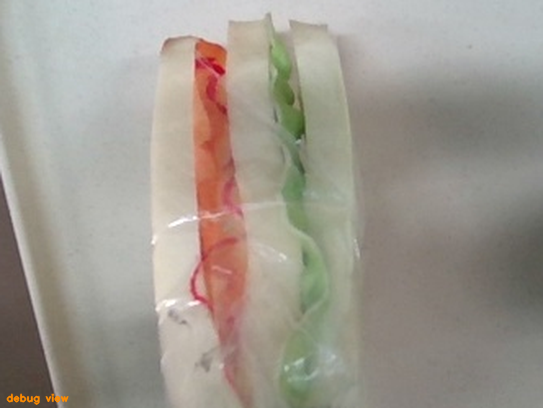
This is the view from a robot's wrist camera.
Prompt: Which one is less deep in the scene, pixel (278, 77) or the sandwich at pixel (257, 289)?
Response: the sandwich at pixel (257, 289)

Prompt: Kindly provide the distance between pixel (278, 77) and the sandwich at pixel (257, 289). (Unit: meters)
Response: 0.056 m

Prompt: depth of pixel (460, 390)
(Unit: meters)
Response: 0.234 m

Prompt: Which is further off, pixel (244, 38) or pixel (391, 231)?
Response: pixel (391, 231)

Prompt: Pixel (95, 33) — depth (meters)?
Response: 0.207 m

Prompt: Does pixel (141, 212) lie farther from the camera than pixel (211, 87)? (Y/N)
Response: Y

